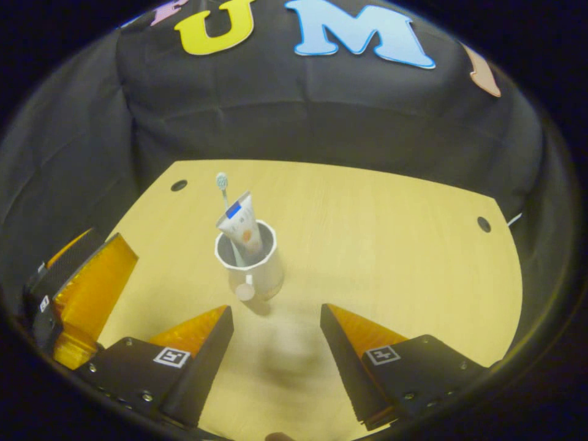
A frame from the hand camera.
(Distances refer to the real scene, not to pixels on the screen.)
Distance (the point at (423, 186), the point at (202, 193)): 0.597 meters
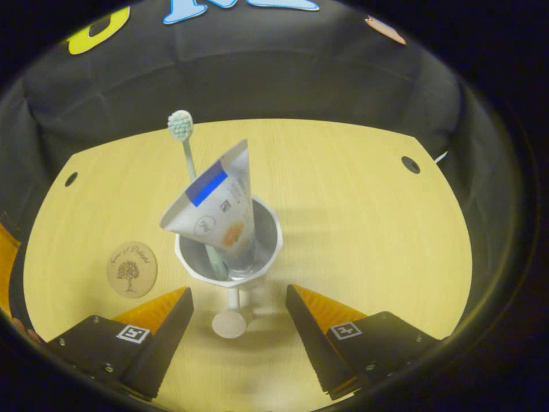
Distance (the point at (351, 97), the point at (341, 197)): 0.333 meters
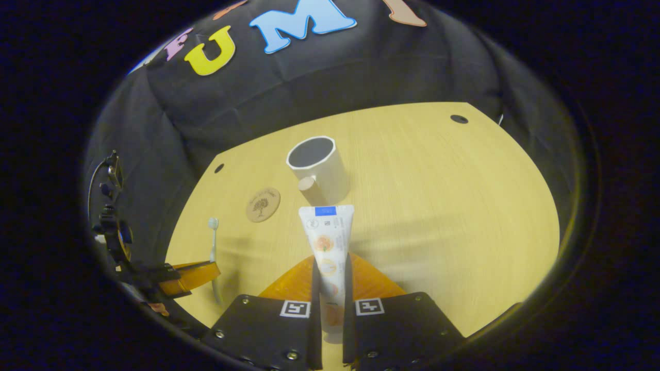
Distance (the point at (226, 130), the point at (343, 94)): 0.584 meters
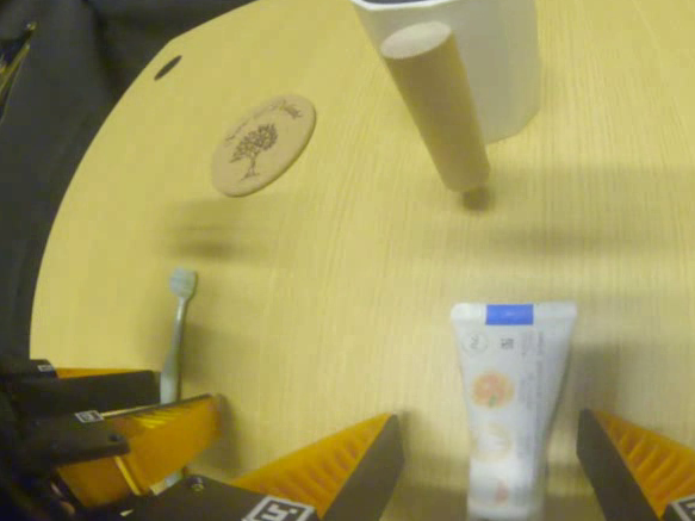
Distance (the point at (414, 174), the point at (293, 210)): 0.075 meters
